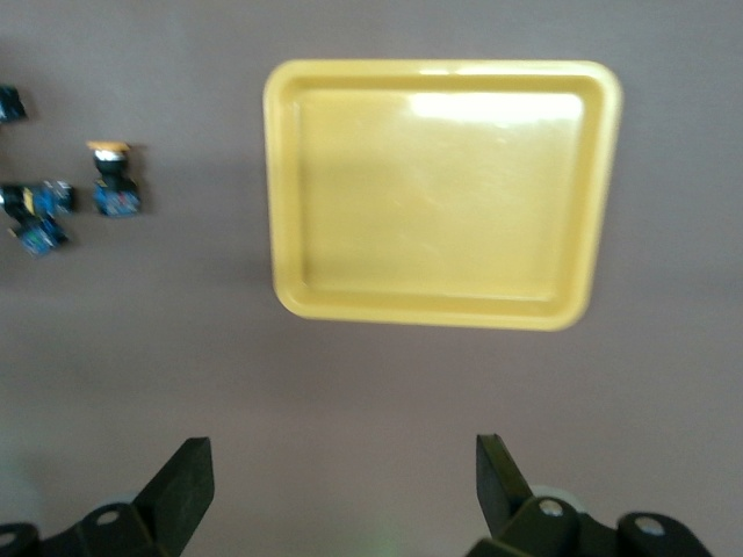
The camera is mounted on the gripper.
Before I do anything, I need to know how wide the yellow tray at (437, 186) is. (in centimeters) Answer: 33.2
